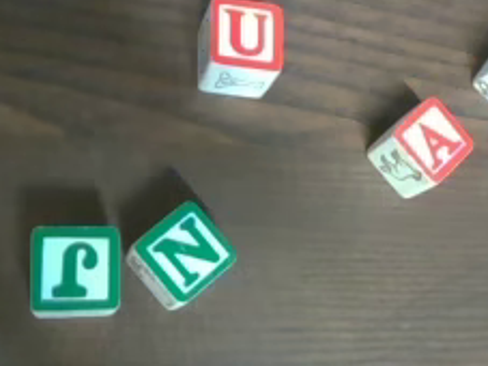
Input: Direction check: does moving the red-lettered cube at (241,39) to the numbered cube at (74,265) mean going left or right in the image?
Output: left
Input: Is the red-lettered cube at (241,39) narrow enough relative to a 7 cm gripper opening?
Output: Yep
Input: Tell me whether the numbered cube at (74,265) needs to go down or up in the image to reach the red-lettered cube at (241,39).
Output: up
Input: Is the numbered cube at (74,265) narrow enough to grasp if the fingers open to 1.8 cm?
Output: Nope
